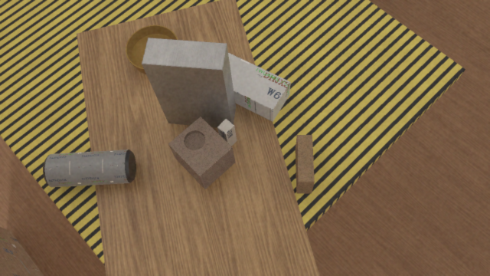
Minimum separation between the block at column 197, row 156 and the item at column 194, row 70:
12 mm
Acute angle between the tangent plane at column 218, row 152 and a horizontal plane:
1°
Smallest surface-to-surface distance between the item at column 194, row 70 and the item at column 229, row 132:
10 mm
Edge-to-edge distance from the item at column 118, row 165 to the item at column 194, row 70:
79 mm
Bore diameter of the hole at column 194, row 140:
33 mm
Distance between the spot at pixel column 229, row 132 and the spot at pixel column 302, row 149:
117 mm
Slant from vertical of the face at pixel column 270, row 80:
90°
